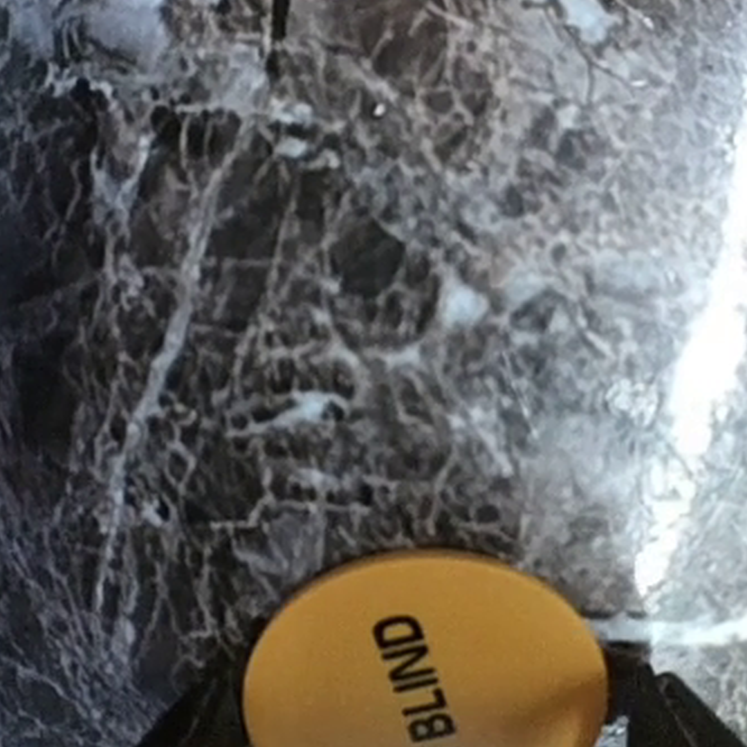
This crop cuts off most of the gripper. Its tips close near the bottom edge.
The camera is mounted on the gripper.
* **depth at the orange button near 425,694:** 9.1 centimetres
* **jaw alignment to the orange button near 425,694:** 0.2 centimetres to the left; 0.5 centimetres up
